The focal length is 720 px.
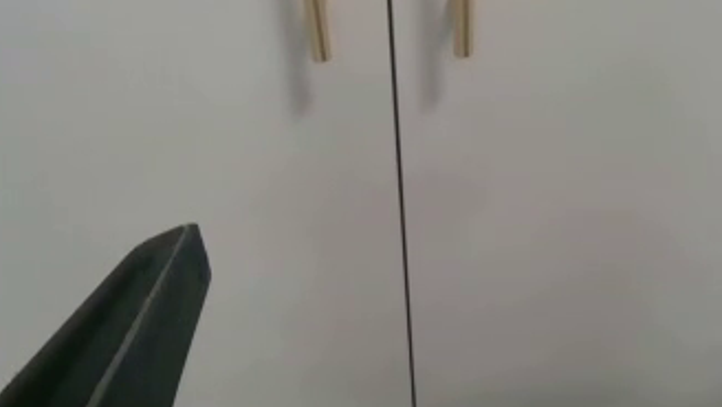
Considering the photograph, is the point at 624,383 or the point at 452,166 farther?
the point at 624,383

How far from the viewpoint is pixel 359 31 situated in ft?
1.35

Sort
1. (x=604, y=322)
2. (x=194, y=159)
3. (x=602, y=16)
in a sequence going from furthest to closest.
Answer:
1. (x=604, y=322)
2. (x=194, y=159)
3. (x=602, y=16)

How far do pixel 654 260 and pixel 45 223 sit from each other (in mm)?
426

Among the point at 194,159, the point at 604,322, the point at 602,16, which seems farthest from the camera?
the point at 604,322

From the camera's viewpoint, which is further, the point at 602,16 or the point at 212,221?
the point at 212,221

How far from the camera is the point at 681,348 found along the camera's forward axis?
1.835 ft

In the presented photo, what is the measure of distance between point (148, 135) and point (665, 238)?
13.86 inches

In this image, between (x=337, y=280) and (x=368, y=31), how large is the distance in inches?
7.44

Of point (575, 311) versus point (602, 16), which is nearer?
point (602, 16)

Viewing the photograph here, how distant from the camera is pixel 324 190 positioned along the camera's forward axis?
0.48 metres

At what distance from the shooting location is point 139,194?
0.48 m

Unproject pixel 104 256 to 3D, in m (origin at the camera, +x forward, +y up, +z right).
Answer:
(0.518, -0.038, -0.178)

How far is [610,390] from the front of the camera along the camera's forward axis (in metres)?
0.59

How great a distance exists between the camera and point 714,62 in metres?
0.41

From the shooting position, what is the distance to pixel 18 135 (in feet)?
1.51

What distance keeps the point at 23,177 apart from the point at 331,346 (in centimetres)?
24.6

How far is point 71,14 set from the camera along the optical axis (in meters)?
0.41

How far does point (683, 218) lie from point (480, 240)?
0.463ft

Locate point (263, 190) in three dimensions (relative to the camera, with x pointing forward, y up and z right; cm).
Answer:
(47.8, 0.8, -6.2)

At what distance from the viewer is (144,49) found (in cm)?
42.3

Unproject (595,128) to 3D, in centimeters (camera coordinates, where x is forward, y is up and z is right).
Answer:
(44.2, 4.7, 14.6)

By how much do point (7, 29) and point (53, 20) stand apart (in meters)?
0.03
